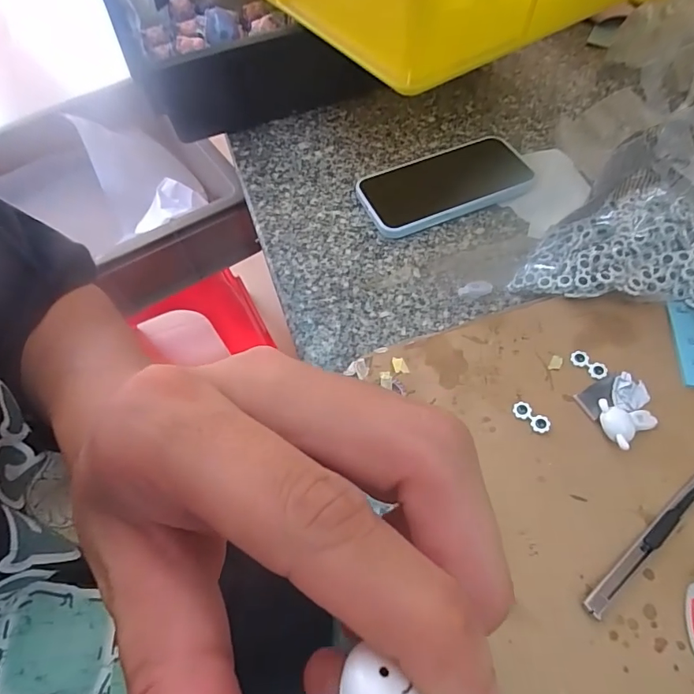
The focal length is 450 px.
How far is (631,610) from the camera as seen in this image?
250 millimetres

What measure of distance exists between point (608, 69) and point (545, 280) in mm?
368

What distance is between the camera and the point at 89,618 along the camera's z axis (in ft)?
0.739

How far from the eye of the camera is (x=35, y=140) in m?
0.783

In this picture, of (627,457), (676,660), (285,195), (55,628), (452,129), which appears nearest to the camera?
(55,628)

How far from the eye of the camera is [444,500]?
0.272 ft

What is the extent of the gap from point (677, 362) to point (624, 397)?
57mm

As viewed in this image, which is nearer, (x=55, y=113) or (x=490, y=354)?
(x=490, y=354)

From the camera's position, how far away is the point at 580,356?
0.333 meters

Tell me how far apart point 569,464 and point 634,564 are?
64 mm

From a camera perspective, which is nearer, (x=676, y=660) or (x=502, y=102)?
(x=676, y=660)

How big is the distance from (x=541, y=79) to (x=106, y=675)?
26.92 inches

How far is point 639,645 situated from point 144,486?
285 mm

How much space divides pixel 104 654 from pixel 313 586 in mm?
219

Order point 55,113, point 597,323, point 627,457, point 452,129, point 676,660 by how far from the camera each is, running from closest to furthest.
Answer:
point 676,660 < point 627,457 < point 597,323 < point 452,129 < point 55,113

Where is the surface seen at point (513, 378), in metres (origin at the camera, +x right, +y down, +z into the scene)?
(0.122, 0.023, 0.327)

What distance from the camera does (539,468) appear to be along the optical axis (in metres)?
0.295

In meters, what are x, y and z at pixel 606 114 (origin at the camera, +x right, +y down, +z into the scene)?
(0.292, -0.260, 0.503)

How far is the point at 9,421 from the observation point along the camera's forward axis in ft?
0.678

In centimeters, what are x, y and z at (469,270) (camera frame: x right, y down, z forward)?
(10.9, -6.7, 39.6)

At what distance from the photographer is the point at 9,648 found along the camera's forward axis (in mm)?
197

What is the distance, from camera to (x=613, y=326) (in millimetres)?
347
